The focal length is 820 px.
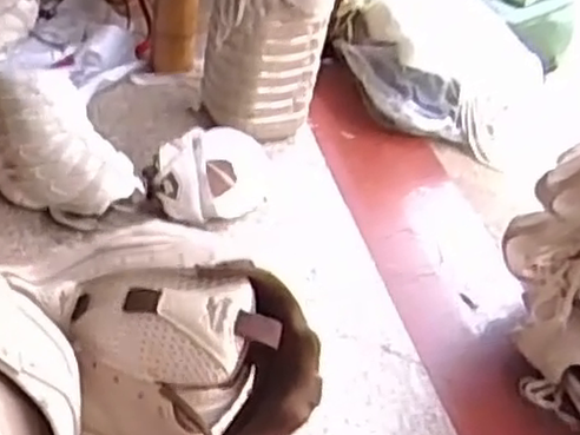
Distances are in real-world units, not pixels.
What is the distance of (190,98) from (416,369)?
2.560 ft

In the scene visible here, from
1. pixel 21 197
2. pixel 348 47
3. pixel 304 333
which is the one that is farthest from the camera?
pixel 348 47

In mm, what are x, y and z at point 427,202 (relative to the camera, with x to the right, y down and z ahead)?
(240, -23, 1543)

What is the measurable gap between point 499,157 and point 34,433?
145.0 cm

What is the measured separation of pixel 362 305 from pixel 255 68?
47.7 centimetres

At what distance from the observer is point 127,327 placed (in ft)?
1.35

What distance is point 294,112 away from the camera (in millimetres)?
1549

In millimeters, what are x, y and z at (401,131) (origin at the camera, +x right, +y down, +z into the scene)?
(205, -159, 1648)

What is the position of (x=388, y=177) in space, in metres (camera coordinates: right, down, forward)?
(0.176, -0.070, 1.584)

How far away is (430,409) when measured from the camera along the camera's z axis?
1.14 meters

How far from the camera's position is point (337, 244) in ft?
4.53

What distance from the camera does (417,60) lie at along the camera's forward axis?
1.64 metres

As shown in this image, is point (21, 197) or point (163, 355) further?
point (21, 197)

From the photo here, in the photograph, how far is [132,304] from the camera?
0.41 metres

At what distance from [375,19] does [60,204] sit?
2.561 feet

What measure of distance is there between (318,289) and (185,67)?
64.5 cm

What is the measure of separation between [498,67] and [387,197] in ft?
1.19

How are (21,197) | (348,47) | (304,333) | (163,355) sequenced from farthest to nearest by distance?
(348,47), (21,197), (304,333), (163,355)

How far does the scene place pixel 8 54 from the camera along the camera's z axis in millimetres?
1602

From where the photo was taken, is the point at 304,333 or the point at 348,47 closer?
the point at 304,333

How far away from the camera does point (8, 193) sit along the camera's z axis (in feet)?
4.19

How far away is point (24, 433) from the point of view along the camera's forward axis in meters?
0.34

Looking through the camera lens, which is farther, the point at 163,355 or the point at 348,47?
the point at 348,47
